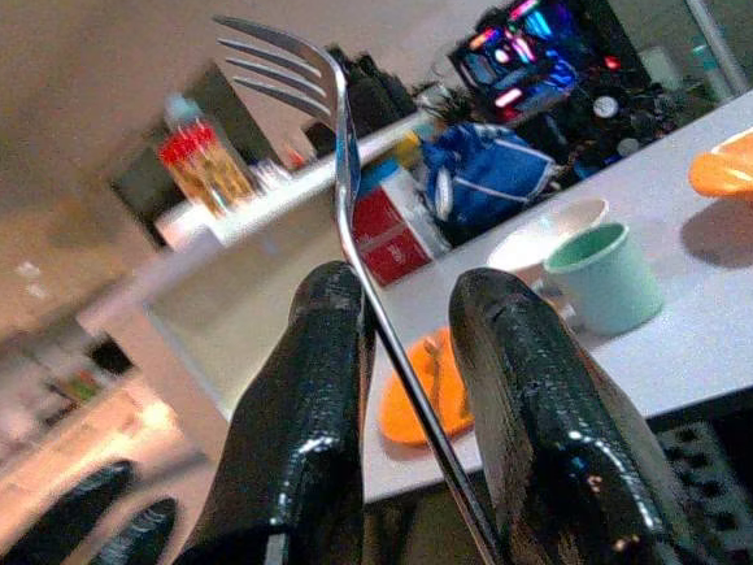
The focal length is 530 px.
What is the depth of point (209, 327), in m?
0.829
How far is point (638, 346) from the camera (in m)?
0.430
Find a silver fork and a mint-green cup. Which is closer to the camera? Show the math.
Silver fork: at (309, 77), depth ≈ 13.2 cm
Mint-green cup: at (600, 269), depth ≈ 45.0 cm
Comparison: 13.2 < 45.0
Closer: silver fork
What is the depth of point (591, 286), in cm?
45.3
